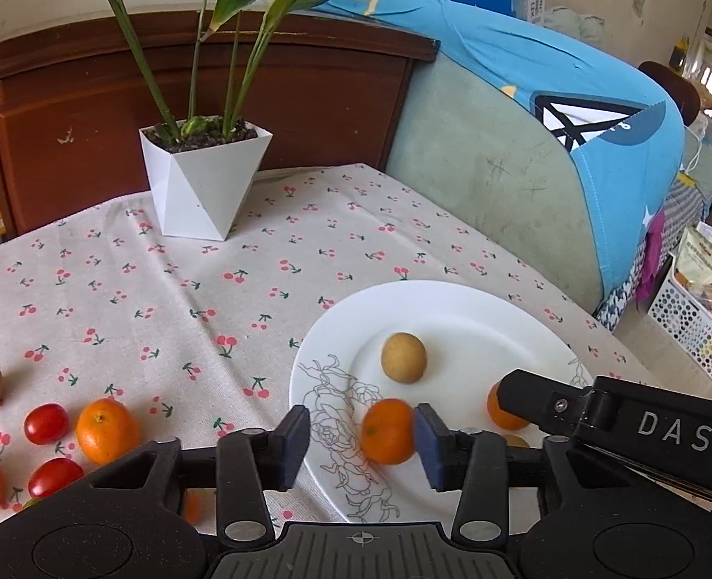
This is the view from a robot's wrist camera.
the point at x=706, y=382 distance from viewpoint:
84.2 centimetres.
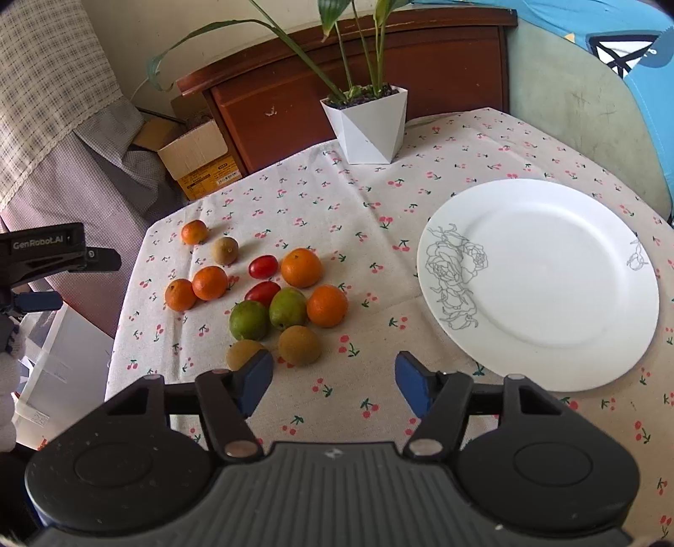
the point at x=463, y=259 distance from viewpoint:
22.5 centimetres.
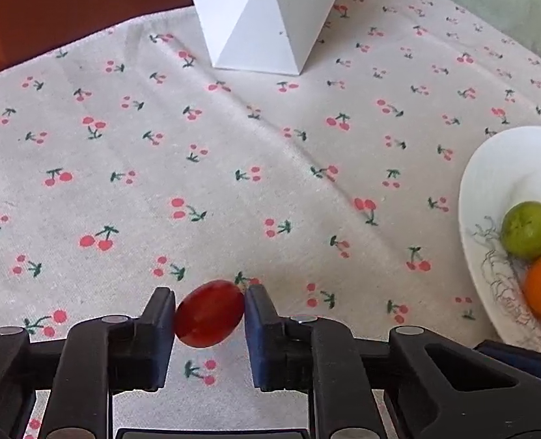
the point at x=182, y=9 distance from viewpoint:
32.1 centimetres.
